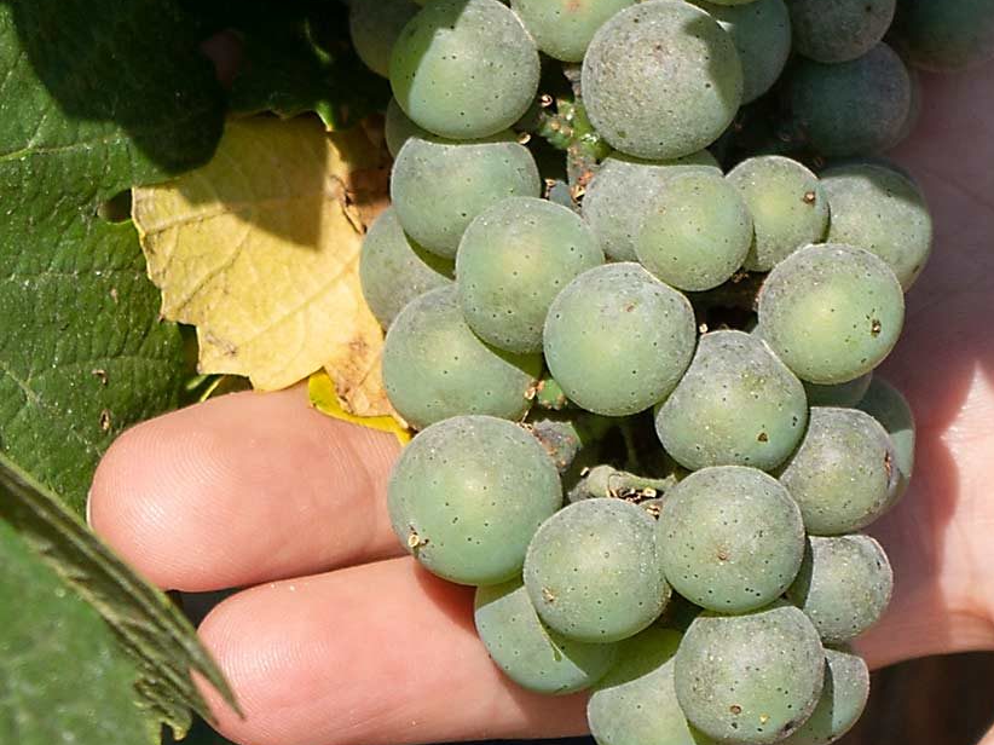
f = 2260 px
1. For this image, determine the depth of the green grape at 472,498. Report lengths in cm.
19.2
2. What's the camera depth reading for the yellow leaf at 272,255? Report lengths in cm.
22.6
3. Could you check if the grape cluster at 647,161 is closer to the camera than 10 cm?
no
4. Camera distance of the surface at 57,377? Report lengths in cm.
21.1
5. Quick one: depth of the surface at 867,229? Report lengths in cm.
20.1
